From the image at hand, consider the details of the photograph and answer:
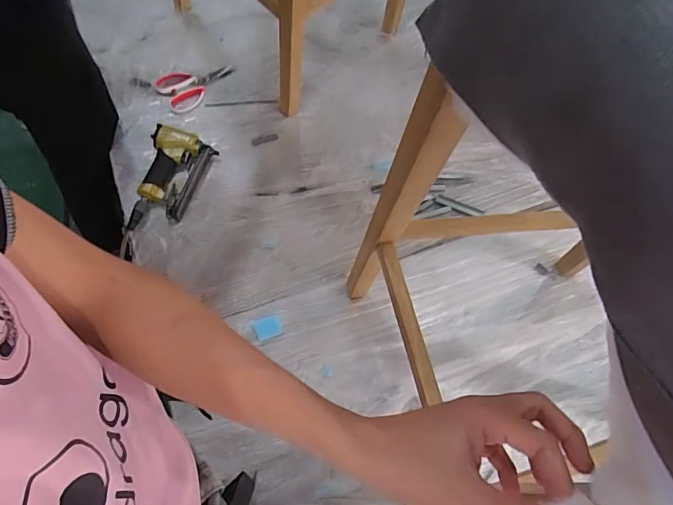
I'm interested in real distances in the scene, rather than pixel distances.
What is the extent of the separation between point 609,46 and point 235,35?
3.482 feet

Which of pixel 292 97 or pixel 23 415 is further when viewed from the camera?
pixel 292 97

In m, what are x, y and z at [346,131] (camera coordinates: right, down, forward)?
(0.019, -0.269, 1.037)

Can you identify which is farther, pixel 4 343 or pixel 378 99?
pixel 378 99

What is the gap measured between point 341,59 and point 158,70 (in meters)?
0.44

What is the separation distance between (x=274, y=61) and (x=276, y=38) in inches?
2.03

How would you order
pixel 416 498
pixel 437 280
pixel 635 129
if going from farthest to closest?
pixel 437 280
pixel 416 498
pixel 635 129

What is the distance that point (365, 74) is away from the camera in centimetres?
110.8

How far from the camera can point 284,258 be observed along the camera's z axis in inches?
34.91

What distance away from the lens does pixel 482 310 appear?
896 mm

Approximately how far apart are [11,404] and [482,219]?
617 millimetres

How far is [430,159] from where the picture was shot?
482mm

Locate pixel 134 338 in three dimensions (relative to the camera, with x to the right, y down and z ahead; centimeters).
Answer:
(-15.4, 6.6, 34.0)

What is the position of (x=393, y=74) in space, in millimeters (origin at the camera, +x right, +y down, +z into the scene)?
(130, -416, 1101)

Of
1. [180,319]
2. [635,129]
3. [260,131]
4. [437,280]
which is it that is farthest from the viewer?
[260,131]

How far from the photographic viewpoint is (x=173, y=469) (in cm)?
39.9

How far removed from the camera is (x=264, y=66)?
3.586 ft

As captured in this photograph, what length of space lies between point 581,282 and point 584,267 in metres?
0.04

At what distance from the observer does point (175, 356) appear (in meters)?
0.34

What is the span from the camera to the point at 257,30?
1.11 m

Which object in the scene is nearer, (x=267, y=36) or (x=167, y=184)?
(x=167, y=184)

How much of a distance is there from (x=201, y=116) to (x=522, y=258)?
747 mm

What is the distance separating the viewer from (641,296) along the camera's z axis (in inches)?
8.47
